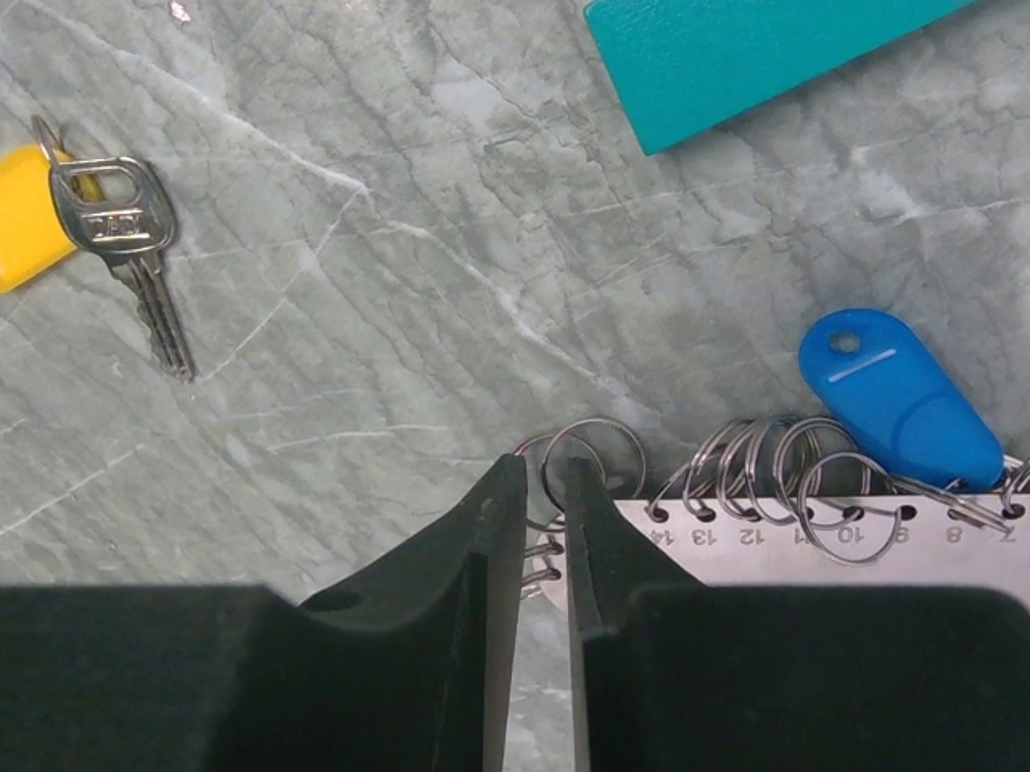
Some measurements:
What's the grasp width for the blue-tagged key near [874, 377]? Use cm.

About 2.0 centimetres

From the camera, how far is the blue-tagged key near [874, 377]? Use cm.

About 13.1 centimetres

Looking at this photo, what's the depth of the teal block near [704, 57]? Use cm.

About 10.7 centimetres

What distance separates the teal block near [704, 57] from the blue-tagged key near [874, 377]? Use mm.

About 66 millimetres

